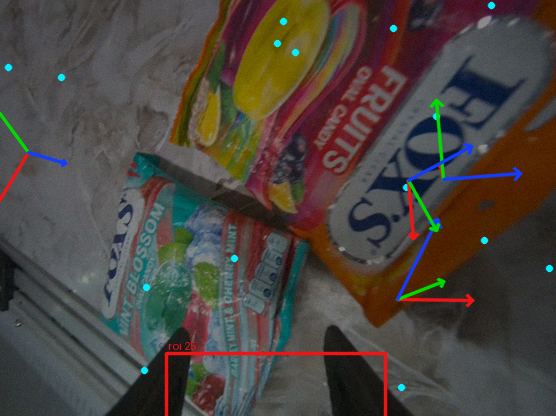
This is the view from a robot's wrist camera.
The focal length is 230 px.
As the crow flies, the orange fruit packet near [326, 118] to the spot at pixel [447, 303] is 11 centimetres.
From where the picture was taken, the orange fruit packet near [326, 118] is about 10 centimetres away.
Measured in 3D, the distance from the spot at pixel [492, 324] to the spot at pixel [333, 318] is 7 centimetres.
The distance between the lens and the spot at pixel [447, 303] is 13 centimetres.
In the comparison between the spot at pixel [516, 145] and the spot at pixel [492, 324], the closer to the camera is the spot at pixel [516, 145].
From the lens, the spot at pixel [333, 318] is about 15 centimetres away.
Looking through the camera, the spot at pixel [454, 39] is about 9 centimetres away.
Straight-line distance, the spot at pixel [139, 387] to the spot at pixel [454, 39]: 15 centimetres.
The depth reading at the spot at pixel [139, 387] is 6 centimetres.
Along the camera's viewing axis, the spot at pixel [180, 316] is 13 centimetres out.
